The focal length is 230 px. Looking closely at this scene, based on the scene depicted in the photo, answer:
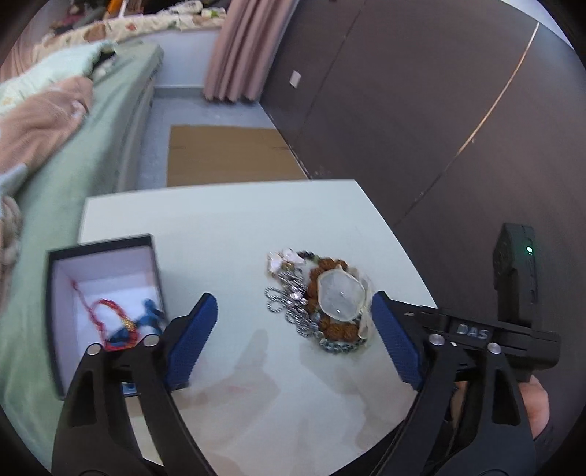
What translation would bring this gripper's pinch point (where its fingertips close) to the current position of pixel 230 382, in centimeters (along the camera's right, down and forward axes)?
(-5.4, 9.3, 2.8)

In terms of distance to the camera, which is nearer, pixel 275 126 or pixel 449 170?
pixel 449 170

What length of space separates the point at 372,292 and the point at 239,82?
157.4cm

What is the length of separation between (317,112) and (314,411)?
3.807ft

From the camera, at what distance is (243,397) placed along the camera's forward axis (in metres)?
0.153

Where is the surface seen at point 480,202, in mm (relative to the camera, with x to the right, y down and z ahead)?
(519, -88, 458)

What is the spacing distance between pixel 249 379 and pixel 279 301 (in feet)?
0.284

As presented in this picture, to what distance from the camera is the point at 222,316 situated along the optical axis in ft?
0.635

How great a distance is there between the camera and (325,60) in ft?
2.906

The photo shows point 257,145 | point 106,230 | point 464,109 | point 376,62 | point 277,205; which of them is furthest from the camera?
point 257,145

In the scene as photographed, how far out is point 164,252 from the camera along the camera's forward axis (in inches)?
8.11

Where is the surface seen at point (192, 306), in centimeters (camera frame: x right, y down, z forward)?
(-9.4, 6.7, 18.7)

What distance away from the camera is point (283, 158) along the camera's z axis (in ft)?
3.915

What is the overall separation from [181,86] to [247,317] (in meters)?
1.716

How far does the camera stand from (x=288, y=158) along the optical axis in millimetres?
1212

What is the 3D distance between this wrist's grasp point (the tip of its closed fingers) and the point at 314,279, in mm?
111

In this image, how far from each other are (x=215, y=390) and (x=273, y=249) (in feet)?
0.539

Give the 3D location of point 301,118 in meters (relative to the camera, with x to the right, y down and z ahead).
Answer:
(0.044, -0.647, 1.135)

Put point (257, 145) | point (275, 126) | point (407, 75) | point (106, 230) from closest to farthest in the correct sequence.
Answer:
point (106, 230), point (407, 75), point (257, 145), point (275, 126)

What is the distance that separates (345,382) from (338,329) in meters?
0.059

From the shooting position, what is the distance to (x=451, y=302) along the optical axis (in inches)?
21.97

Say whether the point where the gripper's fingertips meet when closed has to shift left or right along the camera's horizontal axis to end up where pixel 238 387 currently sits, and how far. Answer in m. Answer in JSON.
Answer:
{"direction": "left", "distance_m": 0.047}

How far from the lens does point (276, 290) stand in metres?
0.230

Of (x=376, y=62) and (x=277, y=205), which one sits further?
(x=376, y=62)

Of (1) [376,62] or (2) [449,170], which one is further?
(1) [376,62]

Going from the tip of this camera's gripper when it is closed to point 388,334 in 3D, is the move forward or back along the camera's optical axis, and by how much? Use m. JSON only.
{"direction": "back", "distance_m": 0.045}

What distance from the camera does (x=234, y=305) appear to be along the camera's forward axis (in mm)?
204
